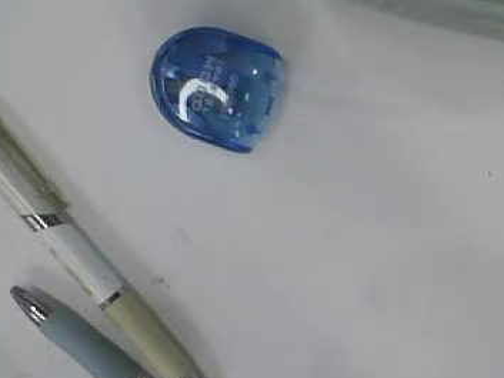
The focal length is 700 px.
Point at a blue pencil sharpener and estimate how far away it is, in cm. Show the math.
Pixel: (216, 79)
Endpoints: (153, 63), (272, 106)
Span in the image = sqrt((272 - 153)**2 + (106 - 63)**2) = 127 px
Physical span ~ 4.1 cm
Depth = focal length * physical span / span in the image = 700 * 4.1 / 127 = 22.6 cm
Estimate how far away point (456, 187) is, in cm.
25.3
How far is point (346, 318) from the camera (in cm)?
26.2
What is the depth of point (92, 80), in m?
0.244
